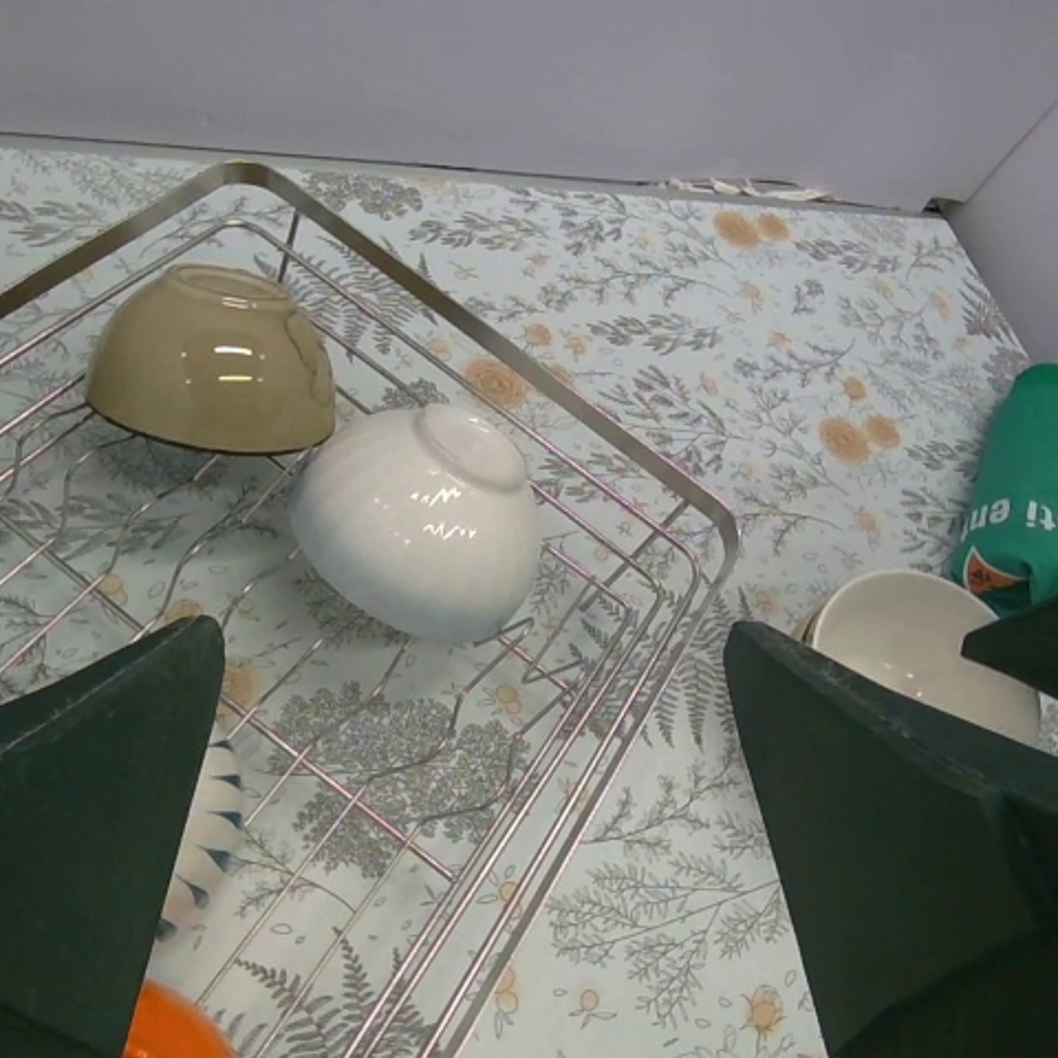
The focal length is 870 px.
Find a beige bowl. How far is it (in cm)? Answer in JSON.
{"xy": [212, 362], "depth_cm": 35.4}
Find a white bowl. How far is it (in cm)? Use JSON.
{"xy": [413, 505], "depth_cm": 34.8}
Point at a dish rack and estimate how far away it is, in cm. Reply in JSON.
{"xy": [426, 781], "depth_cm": 41.4}
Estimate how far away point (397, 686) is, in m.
0.43
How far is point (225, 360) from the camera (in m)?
0.35
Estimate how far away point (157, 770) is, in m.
0.12
